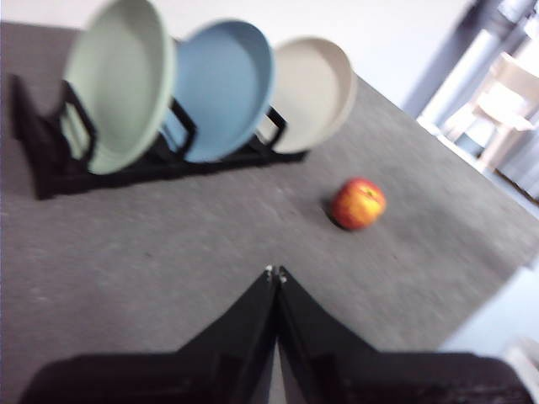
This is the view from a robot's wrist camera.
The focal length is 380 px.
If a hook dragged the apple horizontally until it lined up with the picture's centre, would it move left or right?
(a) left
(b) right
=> (a) left
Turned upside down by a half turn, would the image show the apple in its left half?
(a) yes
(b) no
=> (a) yes
